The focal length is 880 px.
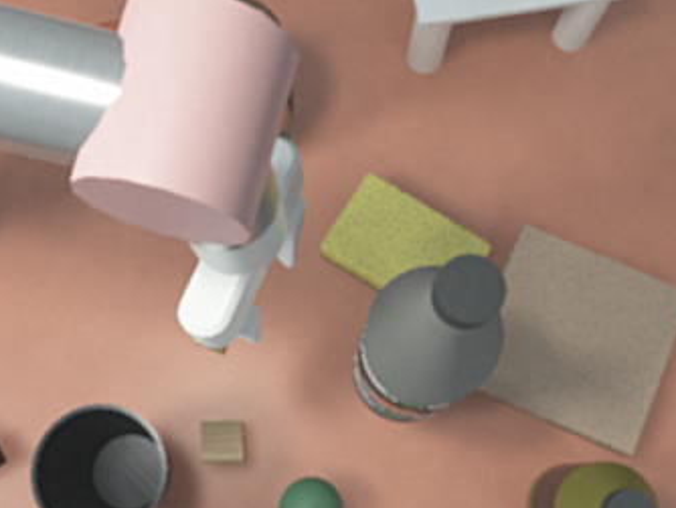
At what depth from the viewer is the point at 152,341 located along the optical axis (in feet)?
2.171

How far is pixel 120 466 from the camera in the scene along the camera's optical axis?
634mm

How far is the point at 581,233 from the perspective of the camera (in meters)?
0.691

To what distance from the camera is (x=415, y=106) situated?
714 millimetres

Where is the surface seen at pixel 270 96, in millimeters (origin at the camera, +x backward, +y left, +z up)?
(-304, 23, 54)

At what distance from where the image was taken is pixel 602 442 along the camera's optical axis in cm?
63.0

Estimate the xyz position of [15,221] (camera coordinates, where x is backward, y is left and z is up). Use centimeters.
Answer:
(-68.3, 25.0, 2.5)

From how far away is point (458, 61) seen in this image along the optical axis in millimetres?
725

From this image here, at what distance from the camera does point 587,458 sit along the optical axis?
64.7cm

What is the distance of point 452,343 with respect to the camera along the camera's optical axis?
0.415 meters

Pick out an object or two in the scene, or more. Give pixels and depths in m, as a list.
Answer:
- bottle (432, 339): 0.421 m
- sponge (393, 235): 0.657 m
